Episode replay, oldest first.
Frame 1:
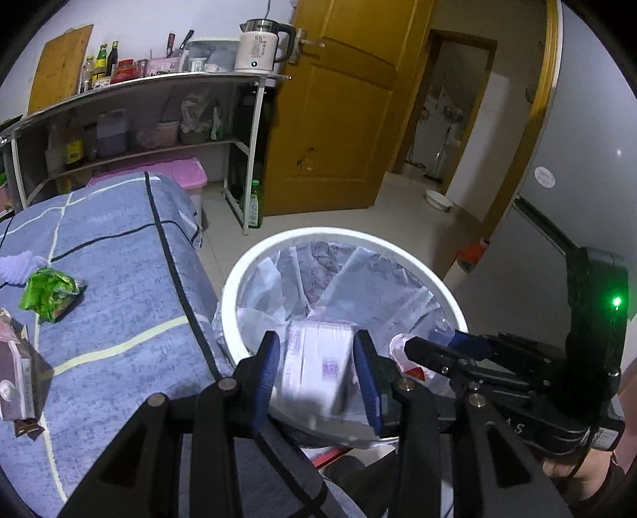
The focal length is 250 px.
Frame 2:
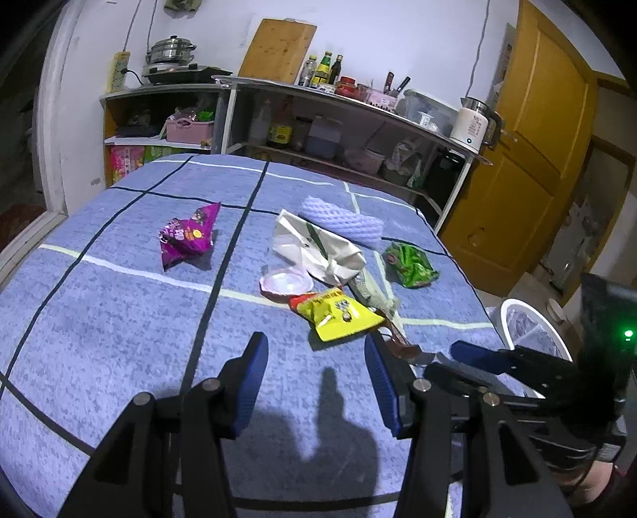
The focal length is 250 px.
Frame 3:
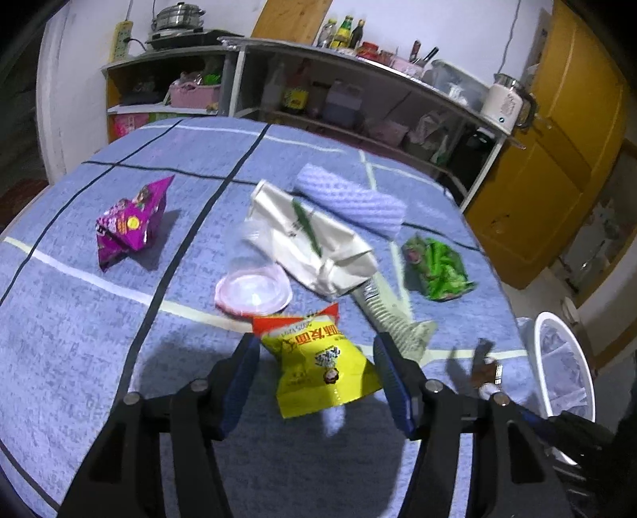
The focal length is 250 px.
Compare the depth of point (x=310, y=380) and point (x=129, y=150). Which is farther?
Point (x=129, y=150) is more distant.
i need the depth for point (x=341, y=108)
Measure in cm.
91.2 cm, roughly.
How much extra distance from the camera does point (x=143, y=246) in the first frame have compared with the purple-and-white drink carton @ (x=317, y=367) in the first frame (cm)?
My estimate is 9.7 cm.
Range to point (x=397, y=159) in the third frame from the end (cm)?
Looks like 250.5 cm.
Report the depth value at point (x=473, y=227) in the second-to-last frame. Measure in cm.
112.4 cm.
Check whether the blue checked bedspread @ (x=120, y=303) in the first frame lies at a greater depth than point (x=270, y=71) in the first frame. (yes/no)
no
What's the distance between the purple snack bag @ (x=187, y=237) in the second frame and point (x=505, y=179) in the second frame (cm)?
Around 140.5 cm, point to point.
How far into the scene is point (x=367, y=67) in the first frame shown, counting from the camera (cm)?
About 88.3 cm from the camera.
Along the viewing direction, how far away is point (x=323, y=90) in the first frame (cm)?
The camera is 90.8 cm from point (x=323, y=90) in the first frame.
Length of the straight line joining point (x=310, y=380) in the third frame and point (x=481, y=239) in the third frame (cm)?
Roughly 134.2 cm.
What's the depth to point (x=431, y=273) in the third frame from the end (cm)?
Roughly 27.6 cm.
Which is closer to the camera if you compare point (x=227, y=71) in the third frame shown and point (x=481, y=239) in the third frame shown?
Point (x=227, y=71) in the third frame shown is nearer the lens.
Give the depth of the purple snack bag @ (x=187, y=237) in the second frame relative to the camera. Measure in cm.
Depth: 18.6 cm.
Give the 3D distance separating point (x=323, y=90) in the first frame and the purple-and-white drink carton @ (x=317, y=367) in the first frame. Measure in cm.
120.0 cm
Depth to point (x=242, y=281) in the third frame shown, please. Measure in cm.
About 15.4 cm.
